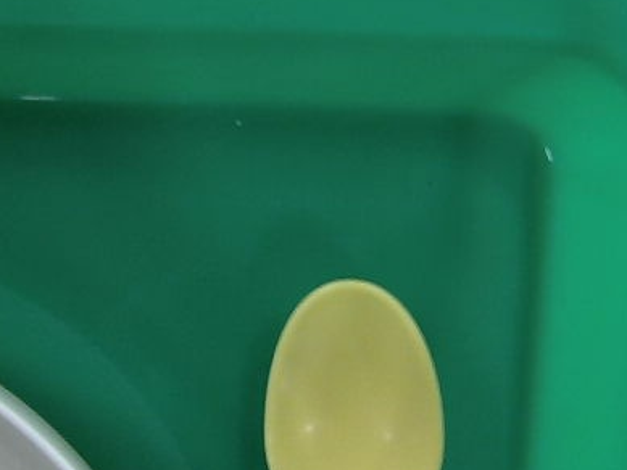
Question: Could you estimate how far pixel x=78, y=292 is from the camera? Measure in centimeters.
Answer: In this image, the depth of pixel x=78, y=292 is roughly 15.6 centimetres.

Question: Find the depth of pixel x=523, y=428. Measure in centimeters.
Answer: From the lens, pixel x=523, y=428 is about 15.9 centimetres away.

Question: How far is pixel x=323, y=430 from where the picture was taken? Measure in centimeters.
Answer: The distance from the camera to pixel x=323, y=430 is 14.6 centimetres.

Question: What's the z-distance of pixel x=497, y=337 from the camera? Measure in centimeters.
Answer: The depth at pixel x=497, y=337 is 15.7 centimetres.

Question: Estimate the camera's range to pixel x=323, y=164. Measure in centimeters.
Answer: Relative to the camera, pixel x=323, y=164 sits at a depth of 15.2 centimetres.

Question: Between pixel x=423, y=68 and pixel x=431, y=330, what's closest to the camera?
Answer: Comparing pixel x=423, y=68 and pixel x=431, y=330, the smaller distance from the camera belongs to pixel x=423, y=68.

